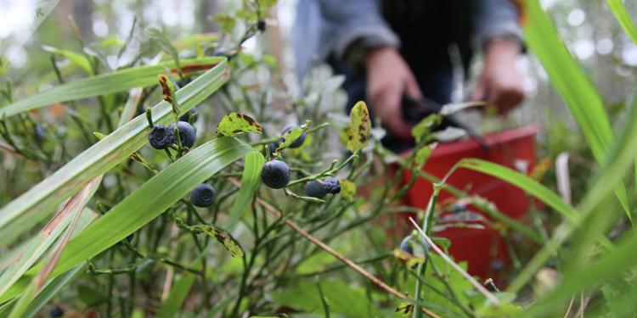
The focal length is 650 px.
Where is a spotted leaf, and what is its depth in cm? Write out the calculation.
Location: (237, 125)
Endpoints: (217, 126), (260, 125)
Size in the image = √((260 - 217)² + (126 - 125)²) = 43 px
True size ≈ 1.2 cm
Distance = focal length × true size / size in the image = 650 × 1.2 / 43 = 18.1 cm
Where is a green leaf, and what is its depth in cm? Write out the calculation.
Location: (246, 188)
Endpoints: (230, 229), (260, 153)
Size in the image = √((260 - 230)² + (229 - 153)²) = 82 px
True size ≈ 2.5 cm
Distance = focal length × true size / size in the image = 650 × 2.5 / 82 = 19.8 cm
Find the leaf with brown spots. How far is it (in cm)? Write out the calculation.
Location: (221, 238)
Endpoints: (197, 225), (243, 253)
Size in the image = √((243 - 197)² + (253 - 225)²) = 54 px
True size ≈ 1.5 cm
Distance = focal length × true size / size in the image = 650 × 1.5 / 54 = 18.1 cm
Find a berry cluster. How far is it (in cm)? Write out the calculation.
Location: (169, 136)
Endpoints: (148, 138), (196, 133)
Size in the image = √((196 - 148)² + (138 - 133)²) = 48 px
True size ≈ 1.4 cm
Distance = focal length × true size / size in the image = 650 × 1.4 / 48 = 19.0 cm
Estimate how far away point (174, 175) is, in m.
0.18
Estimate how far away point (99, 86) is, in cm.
22.3
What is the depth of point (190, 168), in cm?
18.1
